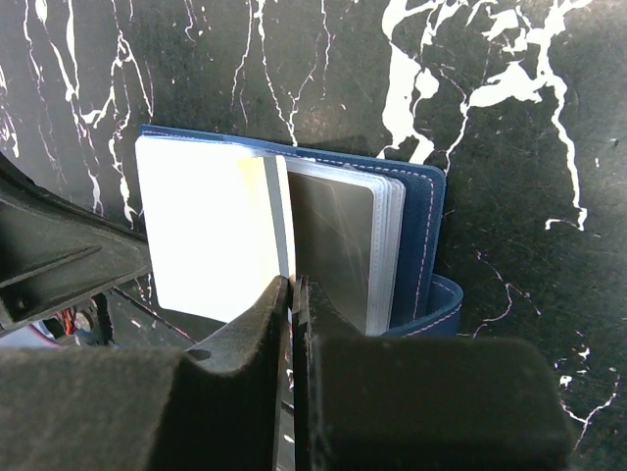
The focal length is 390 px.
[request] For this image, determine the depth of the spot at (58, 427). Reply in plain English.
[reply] The depth of the spot at (58, 427) is 0.029 m.
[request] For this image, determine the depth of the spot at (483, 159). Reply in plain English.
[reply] The depth of the spot at (483, 159) is 0.122 m.
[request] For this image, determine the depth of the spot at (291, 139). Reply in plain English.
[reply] The depth of the spot at (291, 139) is 0.158 m.
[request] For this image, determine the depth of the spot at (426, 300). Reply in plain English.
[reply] The depth of the spot at (426, 300) is 0.146 m.
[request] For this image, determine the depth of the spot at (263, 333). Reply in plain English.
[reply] The depth of the spot at (263, 333) is 0.088 m.
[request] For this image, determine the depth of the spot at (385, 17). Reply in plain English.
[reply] The depth of the spot at (385, 17) is 0.122 m.
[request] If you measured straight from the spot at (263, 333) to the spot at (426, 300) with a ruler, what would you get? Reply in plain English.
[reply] Measured in 3D, the distance from the spot at (263, 333) to the spot at (426, 300) is 0.079 m.
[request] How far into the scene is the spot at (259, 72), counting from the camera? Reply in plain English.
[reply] The distance between the lens and the spot at (259, 72) is 0.154 m.
